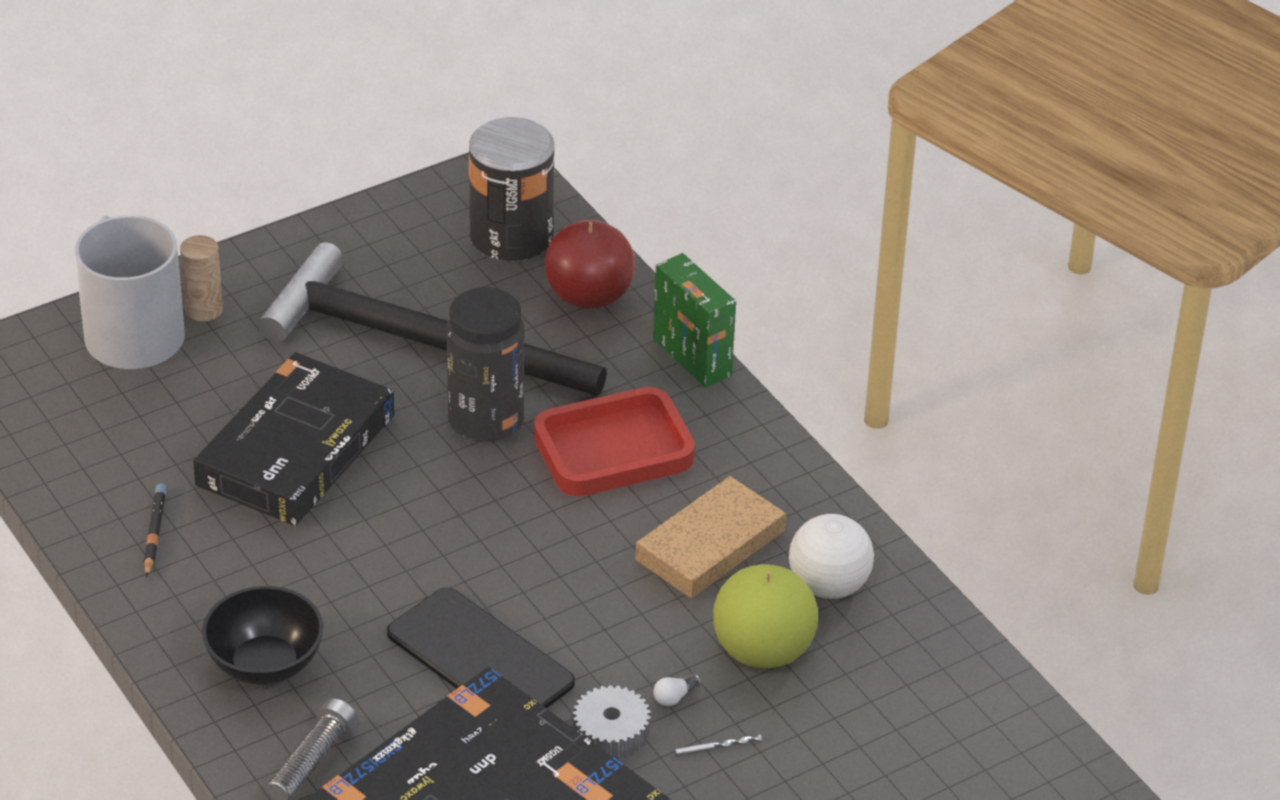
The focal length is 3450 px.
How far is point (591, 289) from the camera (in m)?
2.946
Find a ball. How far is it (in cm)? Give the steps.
Position in the image: (832, 555)
Edges: (805, 523), (860, 586)
Size in pixels = √((860 - 805)² + (586 - 523)²) = 84 px
True size ≈ 6.6 cm
Distance from the camera = focal length × true size / size in pixels = 3450 × 6.6 / 84 = 271.1 cm
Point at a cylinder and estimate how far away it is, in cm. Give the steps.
Position in the image: (201, 278)
Edges: (198, 235), (204, 320)
Size in pixels = √((204 - 198)² + (320 - 235)²) = 85 px
True size ≈ 7.6 cm
Distance from the camera = focal length × true size / size in pixels = 3450 × 7.6 / 85 = 308.5 cm
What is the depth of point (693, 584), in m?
2.720
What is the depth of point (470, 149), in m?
2.979
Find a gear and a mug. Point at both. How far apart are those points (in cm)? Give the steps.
Gear: pixel (613, 720), depth ≈ 260.5 cm
Mug: pixel (130, 291), depth ≈ 286.0 cm
Gap in the image plane ≈ 52.1 cm
Depth gap = 286.0 - 260.5 = 25.5 cm
Total distance = √(gap in the image plane² + depth gap²) = √(52.1² + 25.5²) = 58.0 cm
